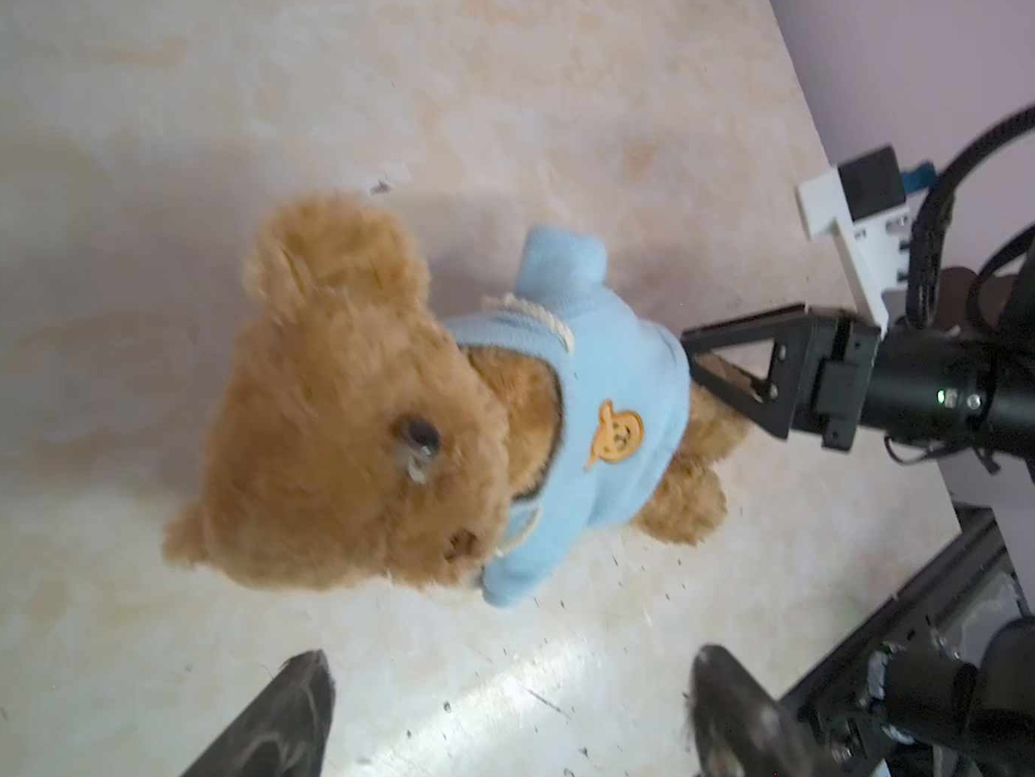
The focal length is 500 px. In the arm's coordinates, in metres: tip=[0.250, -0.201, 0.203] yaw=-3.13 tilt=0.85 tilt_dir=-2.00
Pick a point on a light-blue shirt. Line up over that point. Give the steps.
Light-blue shirt: at (610, 372)
Where the gripper would land: (337, 600)
Gap right in the picture ≈ 0.103 m
Gap up in the picture ≈ 0.099 m
Picture right, in the arm's axes = (cos(yaw), sin(yaw)) = (cos(-3.13), sin(-3.13)) = (-1.000, -0.012)
Picture up, in the arm's axes = (-sin(yaw), cos(yaw)) = (0.012, -1.000)
Move = gap right * picture right + gap up * picture up = 0.103 * (-1.000, -0.012) + 0.099 * (0.012, -1.000) = (-0.102, -0.100) m
Target = tip + move = (0.250, -0.201) + (-0.102, -0.100) = (0.148, -0.301) m
Distance to move = sqrt((-0.102)^2 + (-0.100)^2) = 0.143 m
Already lined up (within 0.02 m)? 0.143 >= 0.02, so no
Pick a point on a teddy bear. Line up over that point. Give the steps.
Teddy bear: at (339, 402)
Where the gripper would land: (337, 600)
Gap right in the picture ≈ -0.025 m
Gap up in the picture ≈ 0.062 m
Picture right, in the arm's axes = (cos(yaw), sin(yaw)) = (cos(-3.13), sin(-3.13)) = (-1.000, -0.012)
Picture up, in the arm's axes = (-sin(yaw), cos(yaw)) = (0.012, -1.000)
Move = gap right * picture right + gap up * picture up = -0.025 * (-1.000, -0.012) + 0.062 * (0.012, -1.000) = (0.026, -0.062) m
Target = tip + move = (0.250, -0.201) + (0.026, -0.062) = (0.276, -0.263) m
Distance to move = sqrt(0.026^2 + (-0.062)^2) = 0.067 m
Already lined up (within 0.02 m)? 0.067 >= 0.02, so no
